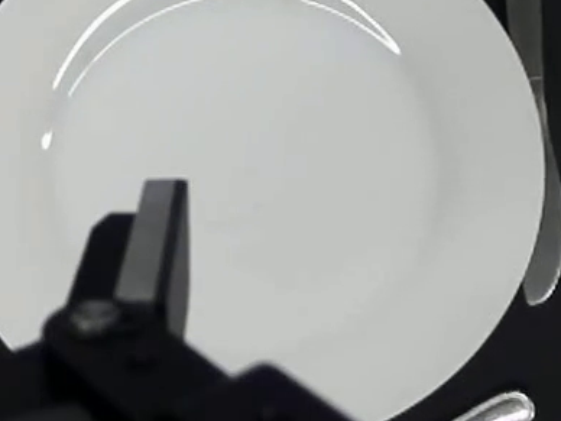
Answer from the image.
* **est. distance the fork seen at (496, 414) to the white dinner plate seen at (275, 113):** 18 cm
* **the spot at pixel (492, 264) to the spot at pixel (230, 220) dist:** 11 cm
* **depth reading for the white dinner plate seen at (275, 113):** 41 cm
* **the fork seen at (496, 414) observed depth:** 47 cm
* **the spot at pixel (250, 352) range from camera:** 45 cm
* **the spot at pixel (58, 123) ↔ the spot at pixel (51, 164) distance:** 2 cm
